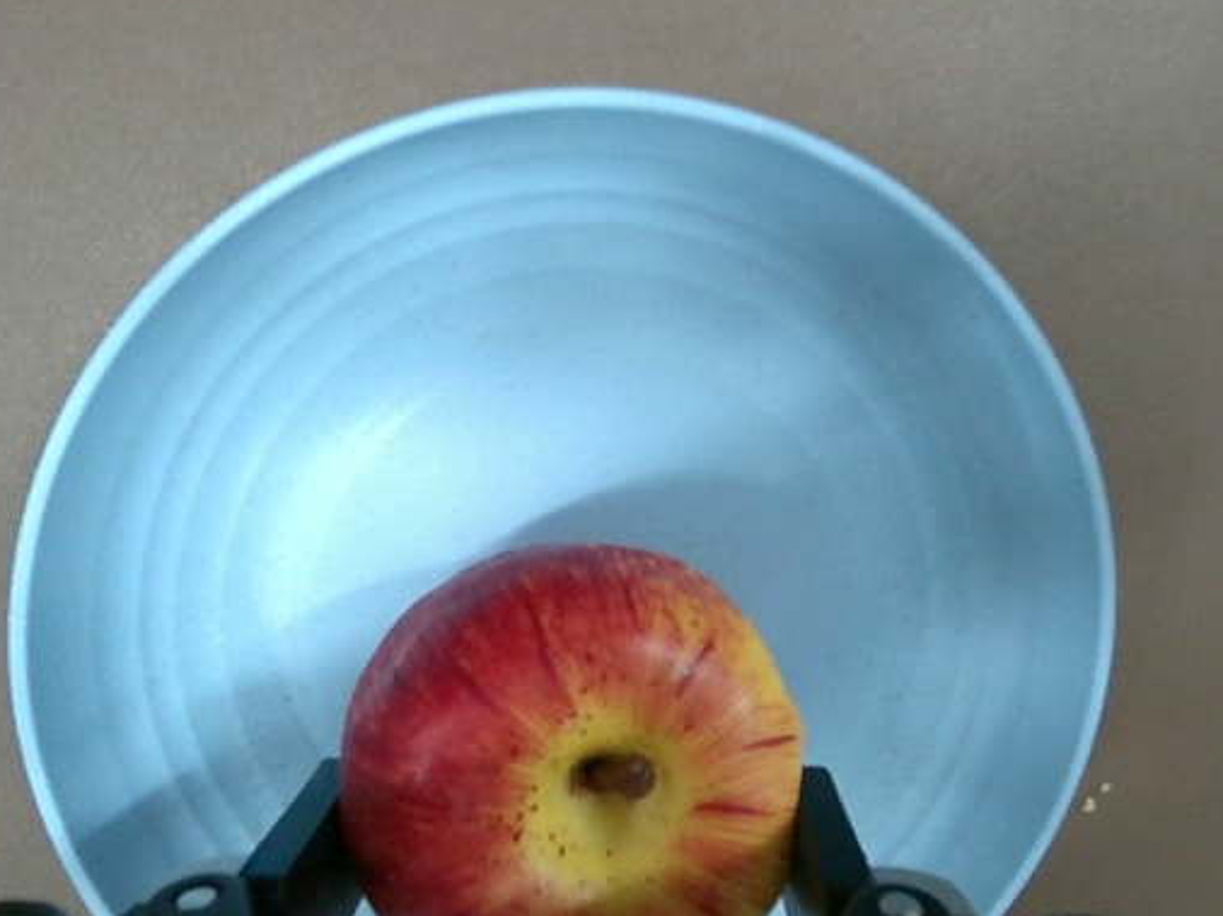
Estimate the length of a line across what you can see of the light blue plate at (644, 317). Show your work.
Actual size ≈ 18.8 cm
Opposite edges: (28, 503), (1106, 505)
Size in pixels = √((1106 - 28)² + (505 - 503)²) = 1078 px
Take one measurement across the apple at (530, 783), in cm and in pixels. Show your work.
Actual size ≈ 6.6 cm
Opposite edges: (342, 783), (798, 783)
Size in pixels = 798 - 342 = 456 px
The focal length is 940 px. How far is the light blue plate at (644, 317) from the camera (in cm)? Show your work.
Depth = focal length × actual size / size in pixels = 940 × 18.8 / 1078 = 16.4 cm
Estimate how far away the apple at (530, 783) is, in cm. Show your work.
Depth = focal length × actual size / size in pixels = 940 × 6.6 / 456 = 13.6 cm
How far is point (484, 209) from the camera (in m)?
0.167
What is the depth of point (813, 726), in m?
0.199
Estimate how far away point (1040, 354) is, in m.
0.170
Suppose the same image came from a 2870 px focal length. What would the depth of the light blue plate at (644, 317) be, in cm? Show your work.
Depth = focal length × actual size / size in pixels = 2870 × 18.8 / 1078 = 50.1 cm
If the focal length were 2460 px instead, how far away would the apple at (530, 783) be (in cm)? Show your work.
Depth = focal length × actual size / size in pixels = 2460 × 6.6 / 456 = 35.6 cm
